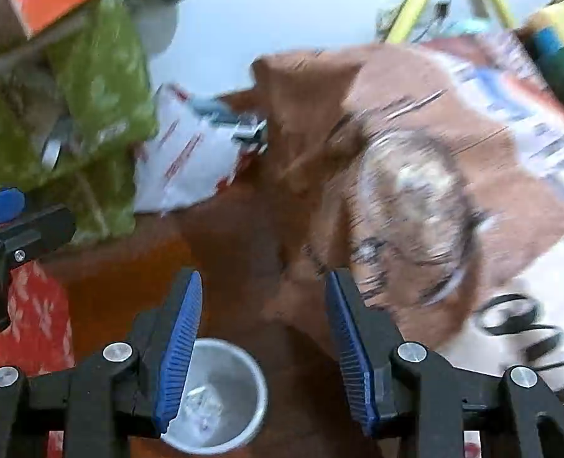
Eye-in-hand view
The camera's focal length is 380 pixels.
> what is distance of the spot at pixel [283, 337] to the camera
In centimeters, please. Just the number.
77.1
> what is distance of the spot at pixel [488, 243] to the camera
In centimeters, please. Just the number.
31.9
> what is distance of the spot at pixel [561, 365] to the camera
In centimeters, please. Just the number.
24.3
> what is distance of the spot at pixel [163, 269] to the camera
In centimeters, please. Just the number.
87.8
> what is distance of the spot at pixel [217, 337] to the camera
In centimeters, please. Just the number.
77.5
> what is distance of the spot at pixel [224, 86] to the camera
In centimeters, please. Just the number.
115.3
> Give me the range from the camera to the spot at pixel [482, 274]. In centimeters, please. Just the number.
30.8
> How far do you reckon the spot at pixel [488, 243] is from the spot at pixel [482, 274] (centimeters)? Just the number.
3.1
